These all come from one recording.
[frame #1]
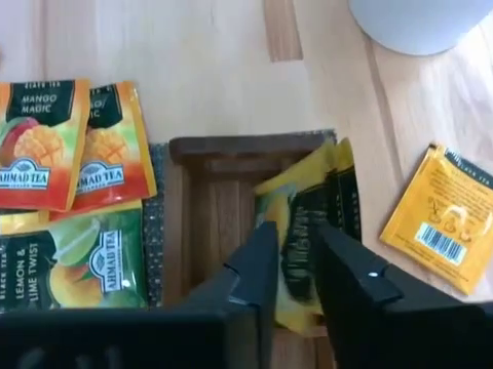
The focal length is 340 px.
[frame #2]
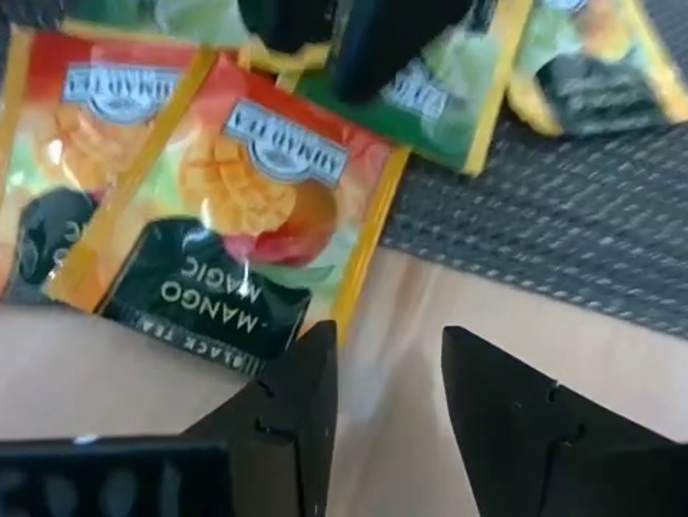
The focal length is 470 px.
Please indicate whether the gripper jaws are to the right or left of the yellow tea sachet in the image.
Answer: right
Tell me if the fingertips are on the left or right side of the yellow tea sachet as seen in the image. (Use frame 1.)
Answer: left
